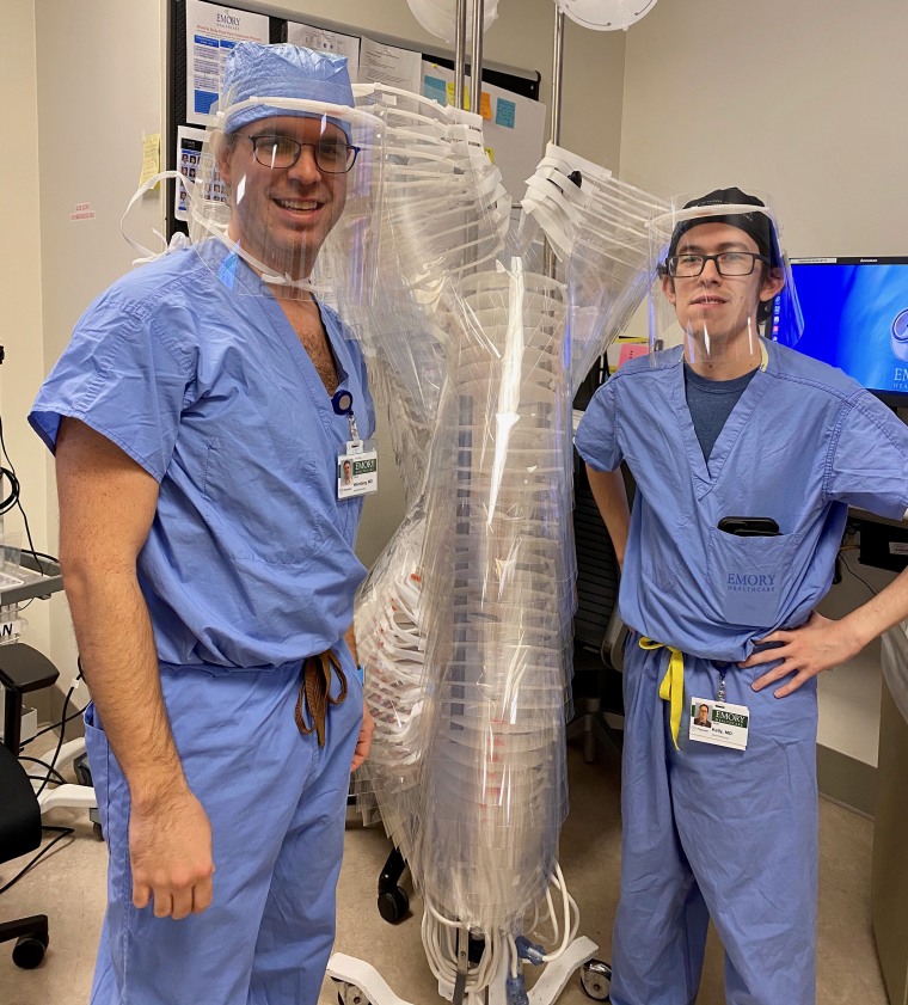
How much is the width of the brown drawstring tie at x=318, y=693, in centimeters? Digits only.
5.8

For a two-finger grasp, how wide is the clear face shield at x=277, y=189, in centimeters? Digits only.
24.7

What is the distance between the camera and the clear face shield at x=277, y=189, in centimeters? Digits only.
154.9

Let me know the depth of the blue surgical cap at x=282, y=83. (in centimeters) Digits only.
155.2

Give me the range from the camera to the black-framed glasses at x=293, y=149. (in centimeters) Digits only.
154.5

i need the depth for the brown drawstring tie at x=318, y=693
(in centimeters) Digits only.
164.6

